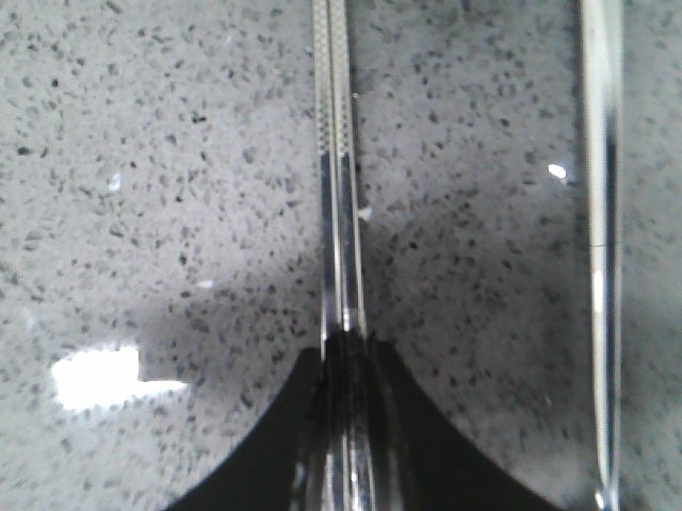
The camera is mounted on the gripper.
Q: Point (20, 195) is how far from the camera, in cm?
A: Roughly 12.2 cm from the viewpoint.
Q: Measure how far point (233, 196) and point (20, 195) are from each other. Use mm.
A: Roughly 49 mm in a straight line.
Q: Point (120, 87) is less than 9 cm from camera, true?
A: no
